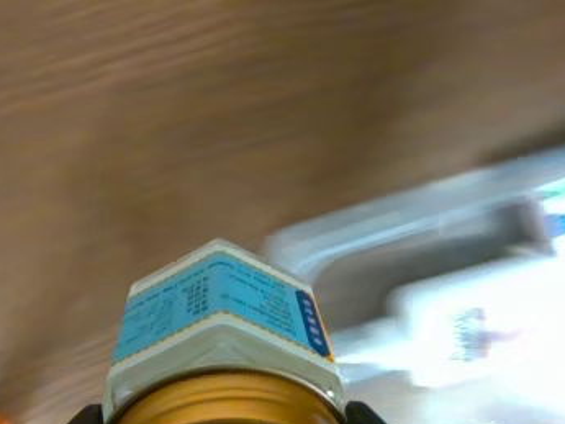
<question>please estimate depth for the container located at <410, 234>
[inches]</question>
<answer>About 12.9 in</answer>
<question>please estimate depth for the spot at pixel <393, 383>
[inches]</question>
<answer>About 13.3 in</answer>
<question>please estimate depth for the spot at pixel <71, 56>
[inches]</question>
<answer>About 10.9 in</answer>
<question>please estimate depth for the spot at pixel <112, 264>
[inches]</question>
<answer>About 11.6 in</answer>
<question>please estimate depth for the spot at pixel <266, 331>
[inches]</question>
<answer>About 3.4 in</answer>
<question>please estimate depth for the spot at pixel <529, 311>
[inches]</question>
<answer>About 12.3 in</answer>
